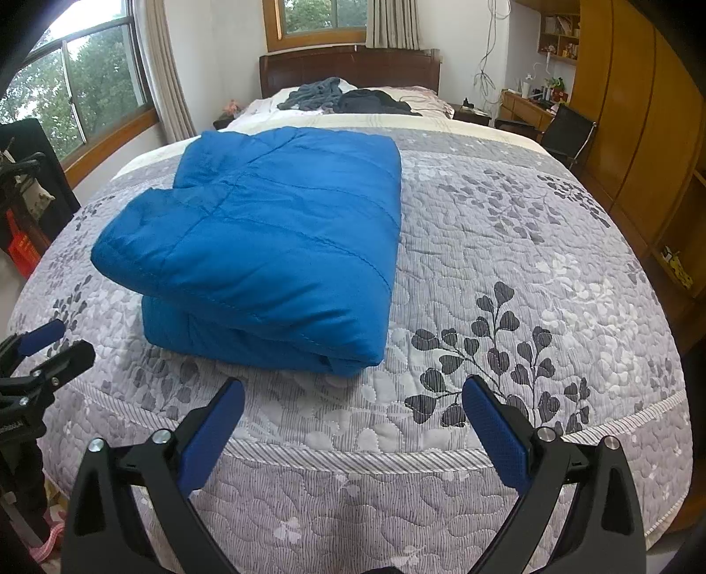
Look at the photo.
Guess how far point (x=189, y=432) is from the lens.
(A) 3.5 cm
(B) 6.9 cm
(B) 6.9 cm
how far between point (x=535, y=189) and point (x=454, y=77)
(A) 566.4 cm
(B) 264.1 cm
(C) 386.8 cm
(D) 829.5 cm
(B) 264.1 cm
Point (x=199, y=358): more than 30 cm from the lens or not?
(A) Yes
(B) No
(B) No
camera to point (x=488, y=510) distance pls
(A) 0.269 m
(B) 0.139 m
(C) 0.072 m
(B) 0.139 m
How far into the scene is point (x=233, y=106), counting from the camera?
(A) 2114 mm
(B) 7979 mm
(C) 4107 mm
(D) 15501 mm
(A) 2114 mm
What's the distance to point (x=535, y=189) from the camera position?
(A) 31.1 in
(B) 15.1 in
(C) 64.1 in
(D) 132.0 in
(B) 15.1 in
